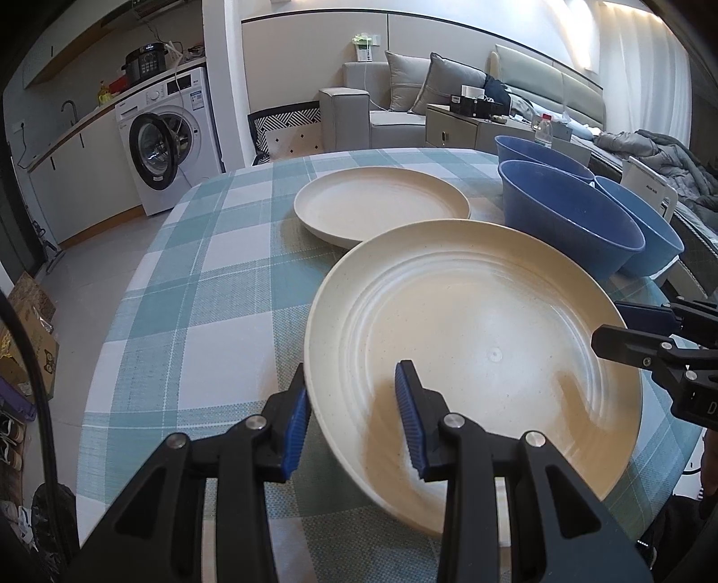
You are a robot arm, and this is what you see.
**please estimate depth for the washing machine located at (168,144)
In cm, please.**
95.6

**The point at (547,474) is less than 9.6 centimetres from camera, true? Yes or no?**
Yes.

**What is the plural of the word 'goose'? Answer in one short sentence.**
The plural of 'goose' is 'geese'.

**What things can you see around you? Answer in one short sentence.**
I can see cream plates and blue bowls on a checked tablecloth, with a washing machine, a sofa and cushions behind.

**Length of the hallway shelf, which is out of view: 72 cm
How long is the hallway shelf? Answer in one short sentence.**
The hallway shelf is 72 cm long.

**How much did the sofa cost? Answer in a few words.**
I can't tell from a photo.

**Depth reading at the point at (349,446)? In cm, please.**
9.6

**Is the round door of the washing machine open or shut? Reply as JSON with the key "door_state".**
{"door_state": "open"}

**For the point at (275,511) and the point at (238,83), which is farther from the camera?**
point at (238,83)

